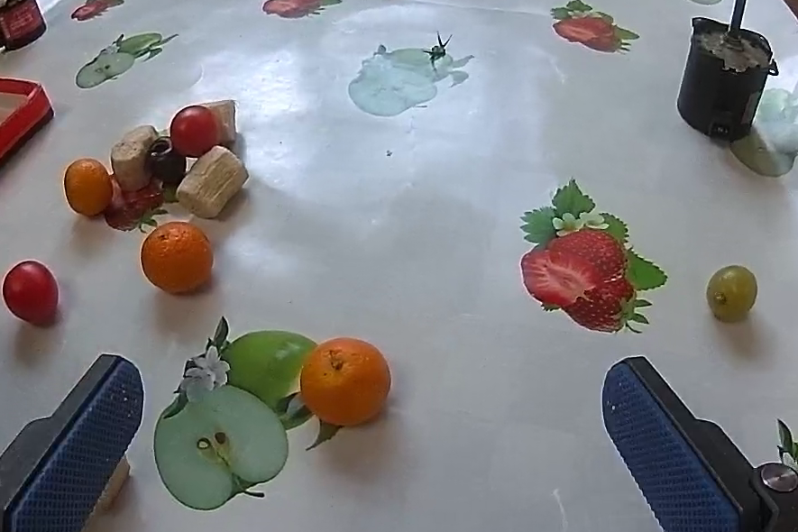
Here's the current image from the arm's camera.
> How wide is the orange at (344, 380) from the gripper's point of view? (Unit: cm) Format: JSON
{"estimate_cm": 3.6}
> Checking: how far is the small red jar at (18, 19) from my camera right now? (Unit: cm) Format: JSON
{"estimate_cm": 50.9}
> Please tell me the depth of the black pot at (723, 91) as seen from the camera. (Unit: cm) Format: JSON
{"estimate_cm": 29.5}
